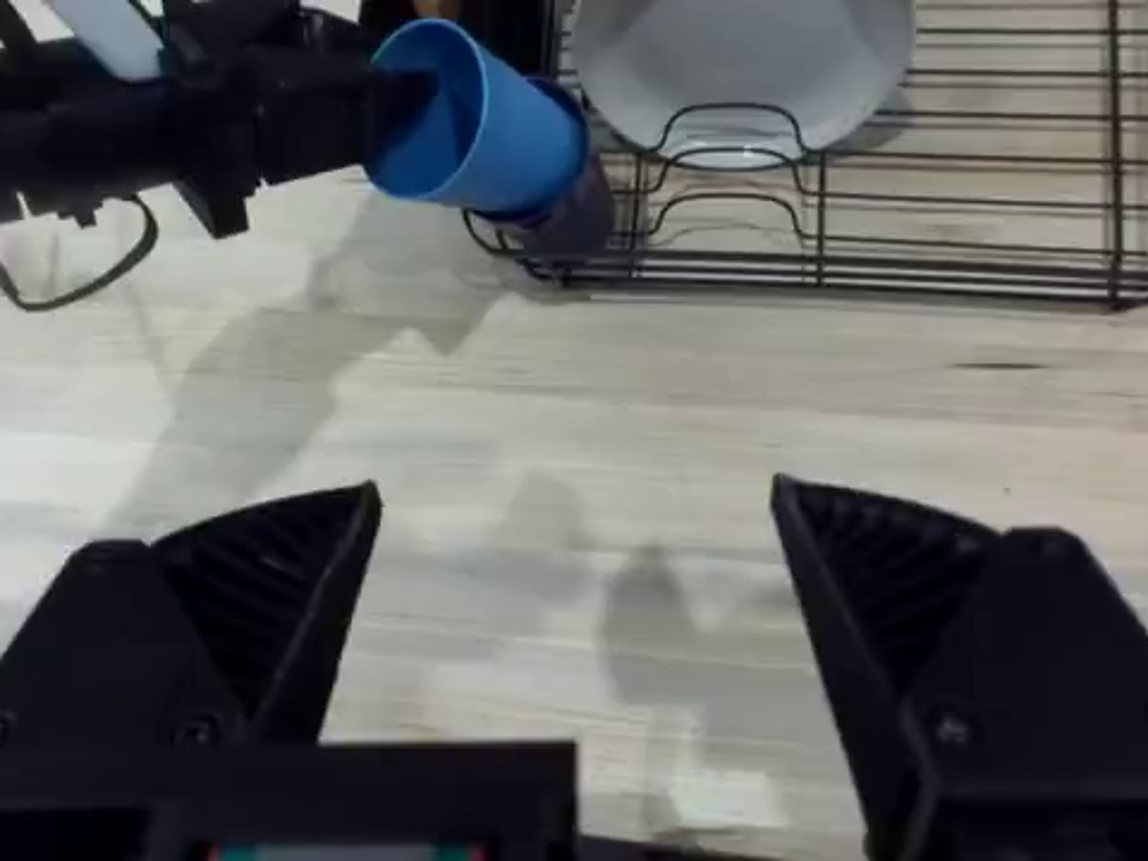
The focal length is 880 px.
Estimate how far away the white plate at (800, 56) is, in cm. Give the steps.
Real size ≈ 17.1 cm
Edge pixels: (582, 84), (898, 84)
Size in pixels = 898 - 582 = 316 px
Distance from the camera = focal length × real size / size in pixels = 880 × 17.1 / 316 = 47.6 cm
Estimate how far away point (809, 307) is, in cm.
52.0
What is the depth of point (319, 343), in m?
0.560
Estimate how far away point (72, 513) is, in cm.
56.2
